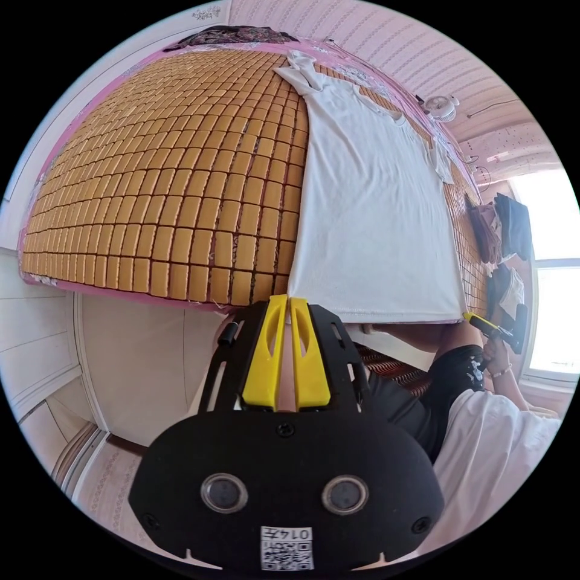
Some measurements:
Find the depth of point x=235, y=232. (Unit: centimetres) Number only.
19.1
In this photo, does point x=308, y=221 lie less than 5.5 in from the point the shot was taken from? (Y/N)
N
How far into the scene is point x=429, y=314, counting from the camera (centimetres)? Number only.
31.4
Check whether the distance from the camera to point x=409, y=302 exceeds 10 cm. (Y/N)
Y
